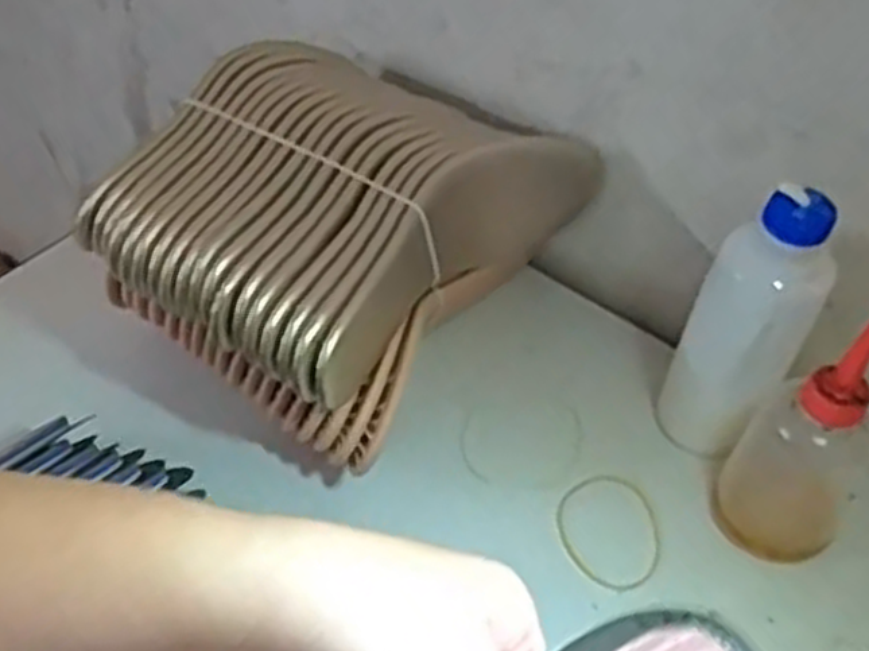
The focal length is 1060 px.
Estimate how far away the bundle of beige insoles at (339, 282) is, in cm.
63.0
